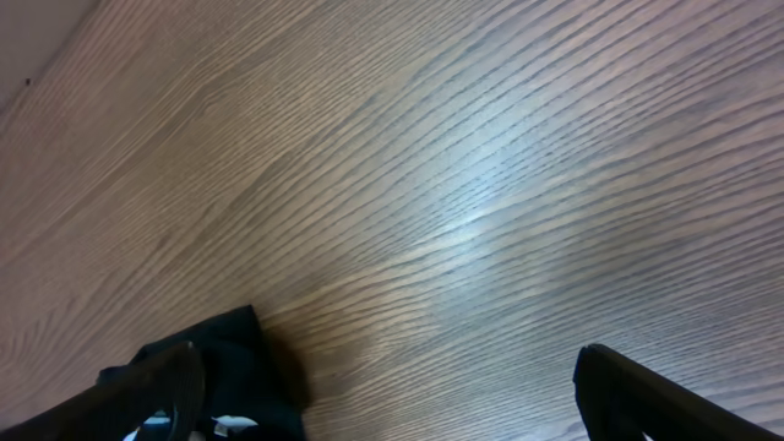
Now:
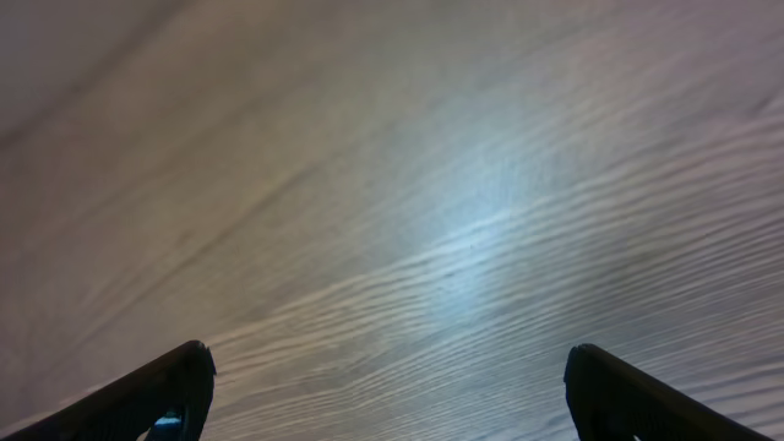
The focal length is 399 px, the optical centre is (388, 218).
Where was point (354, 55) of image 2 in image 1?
[323, 22]
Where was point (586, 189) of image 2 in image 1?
[604, 166]
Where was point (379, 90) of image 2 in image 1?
[354, 61]
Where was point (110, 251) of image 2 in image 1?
[91, 258]
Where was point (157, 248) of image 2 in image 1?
[137, 253]
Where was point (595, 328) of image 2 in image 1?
[620, 327]
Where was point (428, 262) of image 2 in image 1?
[424, 258]
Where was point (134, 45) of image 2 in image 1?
[82, 29]
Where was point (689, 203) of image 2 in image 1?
[732, 177]
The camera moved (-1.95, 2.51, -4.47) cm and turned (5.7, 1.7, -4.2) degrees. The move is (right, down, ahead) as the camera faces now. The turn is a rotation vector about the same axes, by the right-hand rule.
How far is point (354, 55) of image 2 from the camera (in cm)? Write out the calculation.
In image 1: (323, 22)
Lens distortion: small
Corrected for the turn = (323, 22) rotated by (-5.7, -1.7, 4.2) degrees = (326, 64)
Parallax in x = 326 - 354 = -28 px
Pixels from centre = 326 - 388 = -62 px
Depth = (focal length · move right - pixels from centre · move ahead) / parallax = (399 · (-1.95) - (-62) · (-4.47)) / (-28) = (-778.05 - 277.14) / (-28) = -1055.19 / (-28) = 37.7 cm
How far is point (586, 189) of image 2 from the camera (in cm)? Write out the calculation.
In image 1: (604, 166)
Lens distortion: small
Corrected for the turn = (604, 166) rotated by (-5.7, -1.7, 4.2) degrees = (589, 222)
Parallax in y = 222 - 189 = 33 px
Pixels from centre = 222 - 218 = 4 px
Depth = (focal length · move down - pixels from centre · move ahead) / parallax = (399 · 2.51 - 4 · (-4.47)) / 33 = (1001.49 - (-17.88)) / 33 = 1019.37 / 33 = 30.9 cm
